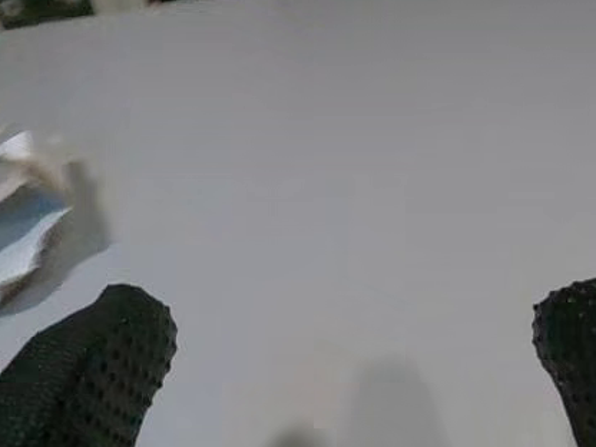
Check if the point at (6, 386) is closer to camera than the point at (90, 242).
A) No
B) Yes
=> B
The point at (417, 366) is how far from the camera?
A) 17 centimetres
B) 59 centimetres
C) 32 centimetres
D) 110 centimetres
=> A
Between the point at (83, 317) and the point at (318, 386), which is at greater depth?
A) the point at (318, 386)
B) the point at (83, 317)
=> A
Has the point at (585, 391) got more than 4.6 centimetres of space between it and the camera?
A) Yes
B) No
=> A
